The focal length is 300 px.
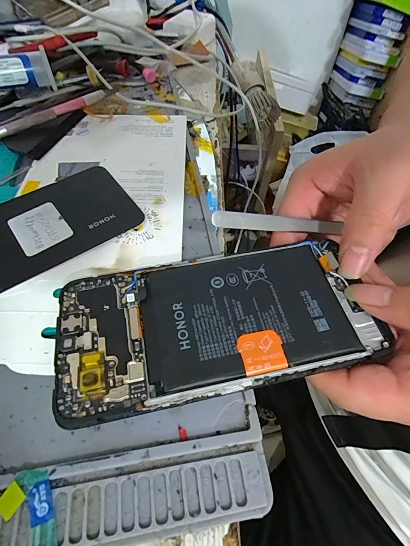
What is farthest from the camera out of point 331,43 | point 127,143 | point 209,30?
point 331,43

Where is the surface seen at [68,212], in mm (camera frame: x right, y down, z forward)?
(-93, -41, 200)

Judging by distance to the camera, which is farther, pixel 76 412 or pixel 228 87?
pixel 228 87

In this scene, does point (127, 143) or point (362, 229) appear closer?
point (362, 229)

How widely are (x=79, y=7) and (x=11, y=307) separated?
357mm

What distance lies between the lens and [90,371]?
0.442 ft

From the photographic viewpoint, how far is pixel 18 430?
13.4 centimetres

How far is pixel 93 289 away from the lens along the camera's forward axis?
161 mm

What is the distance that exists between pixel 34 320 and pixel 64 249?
0.153ft

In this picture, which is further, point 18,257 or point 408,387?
point 18,257

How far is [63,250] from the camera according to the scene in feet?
0.594

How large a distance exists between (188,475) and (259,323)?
74mm

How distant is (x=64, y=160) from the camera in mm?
233

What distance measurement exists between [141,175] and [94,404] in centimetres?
16.3

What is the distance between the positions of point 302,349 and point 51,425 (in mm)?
122

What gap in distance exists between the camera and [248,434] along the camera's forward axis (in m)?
0.136

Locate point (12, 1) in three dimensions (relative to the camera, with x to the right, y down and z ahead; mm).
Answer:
(-225, -319, 347)

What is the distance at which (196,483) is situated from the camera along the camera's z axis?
126 mm

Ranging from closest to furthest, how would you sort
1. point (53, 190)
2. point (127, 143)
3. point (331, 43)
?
point (53, 190)
point (127, 143)
point (331, 43)

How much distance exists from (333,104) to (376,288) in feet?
2.890

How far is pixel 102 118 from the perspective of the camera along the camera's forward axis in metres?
0.267

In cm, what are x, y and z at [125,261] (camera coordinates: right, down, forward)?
(-4.8, -0.7, 18.0)

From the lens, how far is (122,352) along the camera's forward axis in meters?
0.142
